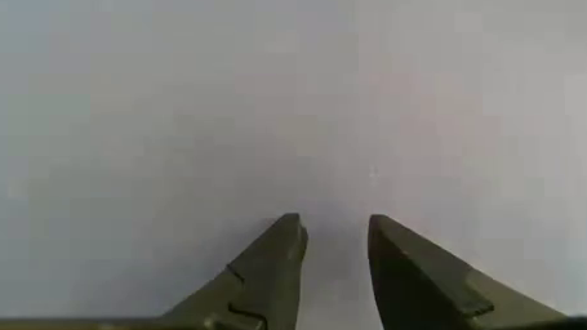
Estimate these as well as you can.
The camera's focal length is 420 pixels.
Prompt: What's the distance to the point at (101, 272) from the camera position? Roughly is fine.
Response: about 9 centimetres

Prompt: What's the distance from my viewpoint to the point at (258, 221)? Roughly is fine.
Response: about 10 centimetres

Prompt: Determine whether the point at (261, 213) is located at a distance greater than 7.1 centimetres from the camera.
Response: yes

Prompt: how far away is the point at (379, 148) from the camera in this shot
Roughly is fine.
Response: about 11 centimetres

Prompt: what depth is the point at (154, 105) at
Roughly is fine.
Response: about 10 centimetres

